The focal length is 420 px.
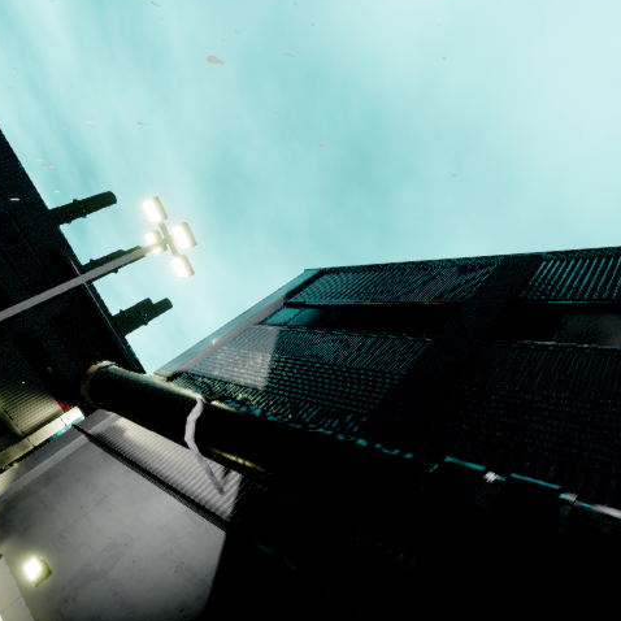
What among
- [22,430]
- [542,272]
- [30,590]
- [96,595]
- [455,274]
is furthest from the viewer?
[22,430]

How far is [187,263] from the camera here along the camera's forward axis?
1294 centimetres

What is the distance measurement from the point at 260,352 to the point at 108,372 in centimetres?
395

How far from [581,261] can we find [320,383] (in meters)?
7.29

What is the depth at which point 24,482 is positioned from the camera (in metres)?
9.61

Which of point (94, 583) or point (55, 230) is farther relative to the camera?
point (55, 230)

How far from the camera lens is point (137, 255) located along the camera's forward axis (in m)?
12.1

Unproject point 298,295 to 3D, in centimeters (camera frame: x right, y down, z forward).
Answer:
(-44, -48, 1549)

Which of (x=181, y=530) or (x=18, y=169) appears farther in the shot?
(x=18, y=169)

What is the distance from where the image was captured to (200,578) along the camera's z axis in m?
5.66

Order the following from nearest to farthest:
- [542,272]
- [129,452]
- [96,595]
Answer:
[96,595], [129,452], [542,272]

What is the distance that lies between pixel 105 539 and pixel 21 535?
2.30m

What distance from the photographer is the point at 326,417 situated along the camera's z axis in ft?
26.5

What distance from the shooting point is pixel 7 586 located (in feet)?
22.7

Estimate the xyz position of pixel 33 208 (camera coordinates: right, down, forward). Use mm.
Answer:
(-20770, -7474, 32293)

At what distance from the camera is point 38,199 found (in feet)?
106

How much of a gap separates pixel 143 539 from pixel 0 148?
34471 millimetres

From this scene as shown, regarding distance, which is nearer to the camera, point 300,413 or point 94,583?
point 94,583

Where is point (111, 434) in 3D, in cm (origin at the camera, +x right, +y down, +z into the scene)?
(-506, 320, 1050)

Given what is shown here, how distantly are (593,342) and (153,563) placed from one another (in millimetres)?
8501

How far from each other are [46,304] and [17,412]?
839 cm

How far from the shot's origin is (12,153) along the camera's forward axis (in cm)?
3146

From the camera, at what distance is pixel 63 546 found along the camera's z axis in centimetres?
725
